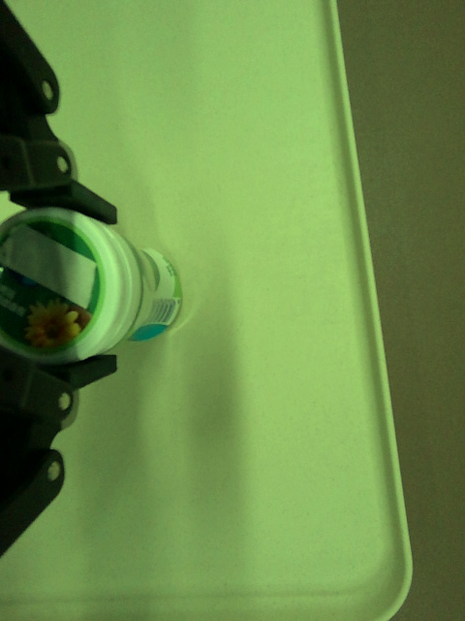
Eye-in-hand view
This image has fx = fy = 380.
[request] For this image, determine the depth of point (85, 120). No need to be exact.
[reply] 22 centimeters
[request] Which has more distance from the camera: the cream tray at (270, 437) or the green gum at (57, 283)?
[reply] The cream tray
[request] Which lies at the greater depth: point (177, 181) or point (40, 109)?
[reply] Point (177, 181)
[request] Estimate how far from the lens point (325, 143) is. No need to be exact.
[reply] 20 centimeters
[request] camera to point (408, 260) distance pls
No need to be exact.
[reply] 19 centimeters
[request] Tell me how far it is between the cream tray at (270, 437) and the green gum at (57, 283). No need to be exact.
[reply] 13 centimeters
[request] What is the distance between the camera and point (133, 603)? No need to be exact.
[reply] 20 centimeters
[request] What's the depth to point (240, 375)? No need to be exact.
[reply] 20 centimeters
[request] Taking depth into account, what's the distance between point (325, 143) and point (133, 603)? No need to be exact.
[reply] 27 centimeters
